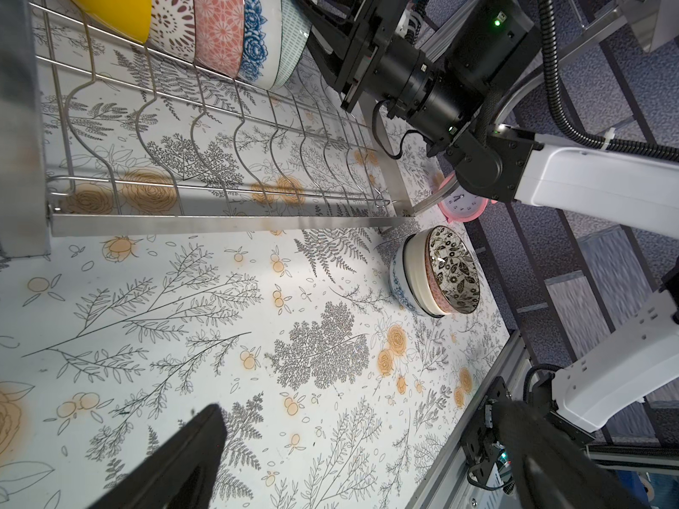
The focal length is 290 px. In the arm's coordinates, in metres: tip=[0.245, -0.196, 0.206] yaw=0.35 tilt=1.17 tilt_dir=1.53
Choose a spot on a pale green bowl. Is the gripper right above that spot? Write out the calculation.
Pale green bowl: pixel (291, 48)
Where the gripper would land: (190, 429)
Offset right in the picture ≈ -0.029 m, ignoring height (the point only appears right of the landing spot because of the viewpoint)
Offset up in the picture ≈ 0.298 m
Picture right, in the arm's axes = (cos(yaw), sin(yaw)) = (cos(0.35), sin(0.35)) = (0.939, 0.343)
Picture up, in the arm's axes = (-sin(yaw), cos(yaw)) = (-0.343, 0.939)
Move = offset right × picture right + offset up × picture up = -0.029 × (0.939, 0.343) + 0.298 × (-0.343, 0.939) = (-0.129, 0.270) m
Target = tip + move = (0.245, -0.196) + (-0.129, 0.270) = (0.116, 0.074) m
Distance to move = √((-0.129)² + 0.270²) = 0.299 m
Lined up (within 0.02 m)? 0.299 ≥ 0.02, so no
